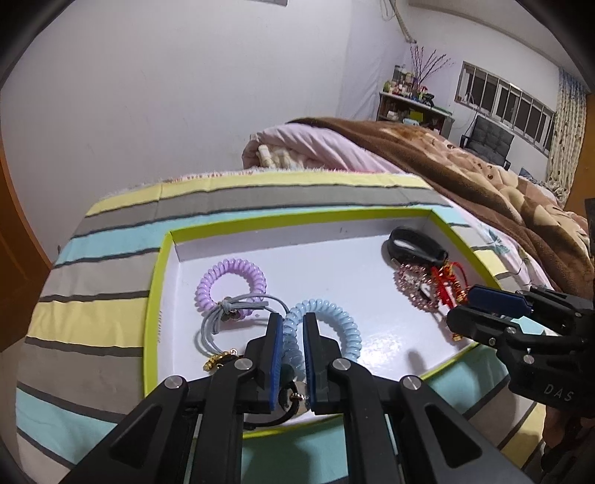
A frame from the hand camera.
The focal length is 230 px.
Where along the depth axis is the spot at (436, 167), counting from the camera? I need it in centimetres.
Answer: Roughly 51.9 cm
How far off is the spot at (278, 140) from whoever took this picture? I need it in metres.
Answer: Roughly 0.549 m
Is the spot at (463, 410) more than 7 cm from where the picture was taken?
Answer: Yes
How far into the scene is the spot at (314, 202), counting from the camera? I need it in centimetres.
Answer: Roughly 27.3 cm
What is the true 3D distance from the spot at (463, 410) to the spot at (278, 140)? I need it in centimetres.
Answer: Roughly 63.9 cm
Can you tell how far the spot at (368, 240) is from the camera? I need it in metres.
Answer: Roughly 0.226 m
